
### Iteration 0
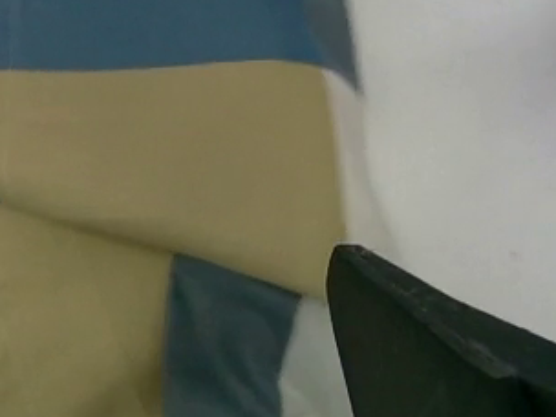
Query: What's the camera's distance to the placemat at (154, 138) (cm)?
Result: 35.6

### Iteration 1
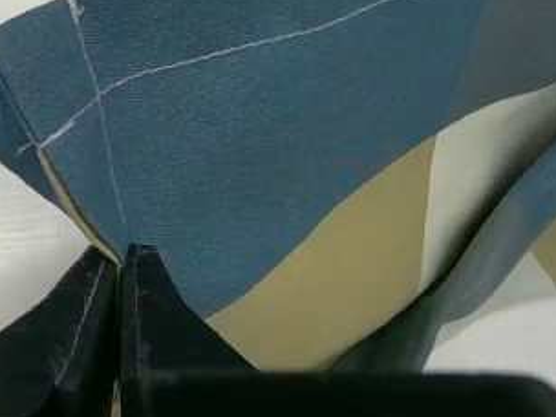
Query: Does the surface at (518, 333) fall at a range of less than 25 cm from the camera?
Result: no

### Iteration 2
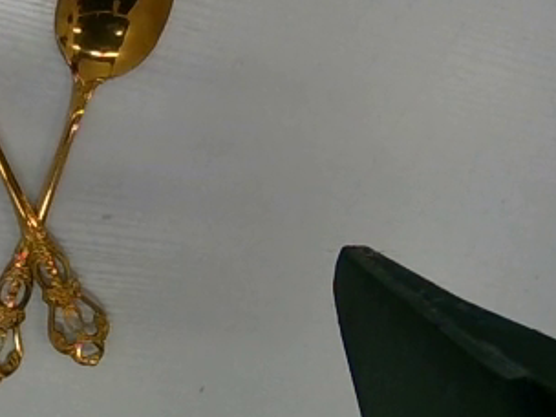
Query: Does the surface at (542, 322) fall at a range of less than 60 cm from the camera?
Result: yes
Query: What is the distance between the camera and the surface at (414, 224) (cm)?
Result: 34.2
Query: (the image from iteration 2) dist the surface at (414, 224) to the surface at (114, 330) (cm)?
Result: 14.4
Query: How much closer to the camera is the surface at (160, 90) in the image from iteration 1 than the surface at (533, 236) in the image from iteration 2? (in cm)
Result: 21.8
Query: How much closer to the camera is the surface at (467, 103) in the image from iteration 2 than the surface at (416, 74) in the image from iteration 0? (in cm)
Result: 5.6
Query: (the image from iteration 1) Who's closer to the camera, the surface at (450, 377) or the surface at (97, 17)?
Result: surface at (450, 377)
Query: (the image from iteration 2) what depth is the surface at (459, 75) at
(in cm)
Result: 33.3
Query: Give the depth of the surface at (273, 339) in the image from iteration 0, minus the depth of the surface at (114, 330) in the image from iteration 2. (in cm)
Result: 5.9
